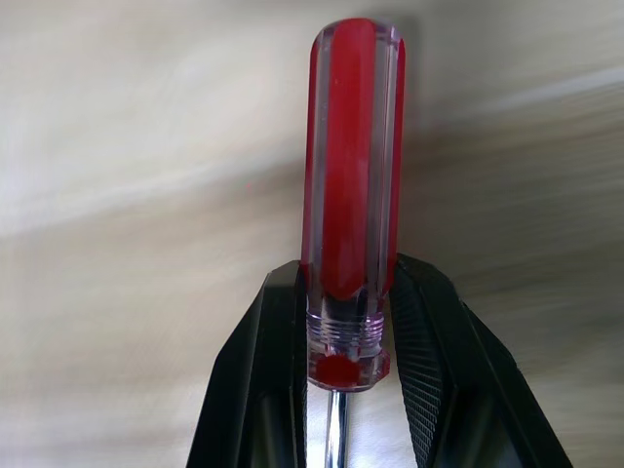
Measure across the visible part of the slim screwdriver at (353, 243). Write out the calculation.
True size: about 2.3 cm
Edge pixels: (302, 241), (396, 245)
Size in pixels = sqrt((396 - 302)^2 + (245 - 241)^2) = 94 px
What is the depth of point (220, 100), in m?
0.12
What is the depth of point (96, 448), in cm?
12.3
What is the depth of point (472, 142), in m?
0.10
